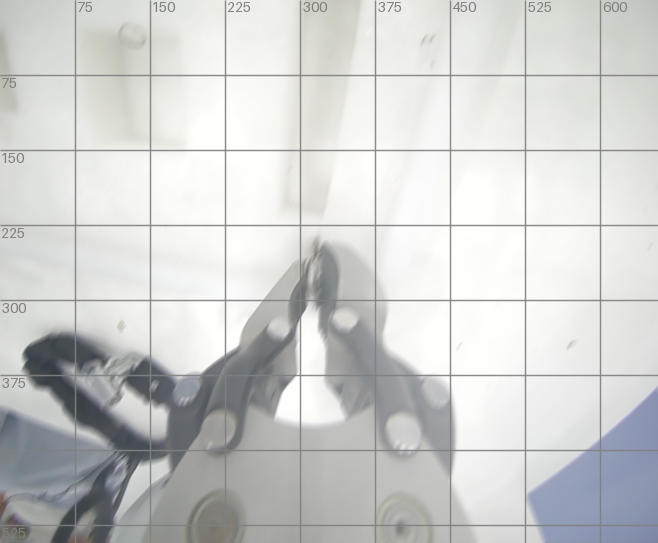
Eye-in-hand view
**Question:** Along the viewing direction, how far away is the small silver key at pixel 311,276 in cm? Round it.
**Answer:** 12 cm.

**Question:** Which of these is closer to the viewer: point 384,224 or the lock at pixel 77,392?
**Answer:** Point 384,224.

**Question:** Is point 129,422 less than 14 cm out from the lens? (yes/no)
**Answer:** No.

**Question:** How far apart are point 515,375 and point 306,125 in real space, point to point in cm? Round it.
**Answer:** 27 cm.

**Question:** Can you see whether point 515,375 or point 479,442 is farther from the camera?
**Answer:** Point 479,442.

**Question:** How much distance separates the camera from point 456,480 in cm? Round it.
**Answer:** 31 cm.

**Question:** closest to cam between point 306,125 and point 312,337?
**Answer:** Point 306,125.

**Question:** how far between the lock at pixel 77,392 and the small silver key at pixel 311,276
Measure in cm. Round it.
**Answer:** 36 cm.

